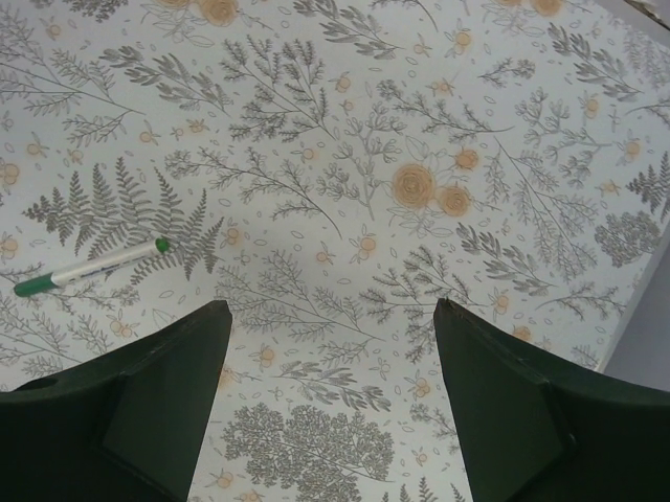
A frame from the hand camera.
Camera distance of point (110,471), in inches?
2.8
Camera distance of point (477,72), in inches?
14.5
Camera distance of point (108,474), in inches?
2.8
